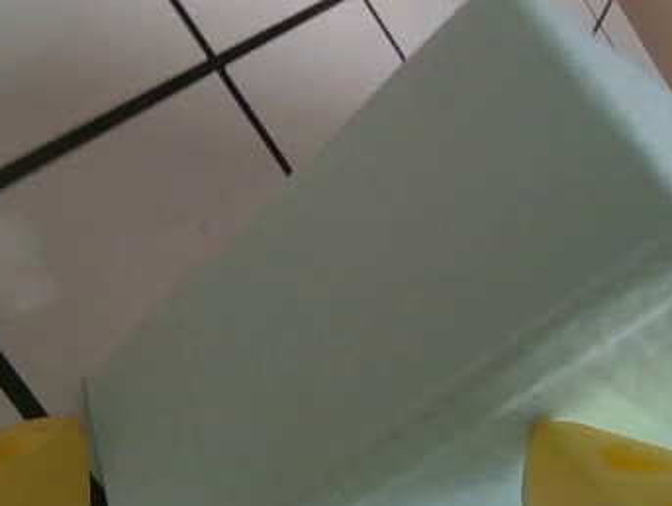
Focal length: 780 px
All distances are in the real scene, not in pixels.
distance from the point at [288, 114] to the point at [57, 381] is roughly 10.9cm
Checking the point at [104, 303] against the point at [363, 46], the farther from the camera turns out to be the point at [363, 46].
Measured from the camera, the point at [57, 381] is 13.8cm away.
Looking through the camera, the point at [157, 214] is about 17.0cm away.
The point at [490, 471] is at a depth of 10.0cm.
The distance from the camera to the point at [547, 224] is 8.4cm.
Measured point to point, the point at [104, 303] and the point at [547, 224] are 9.6cm apart.
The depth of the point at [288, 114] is 22.0cm.
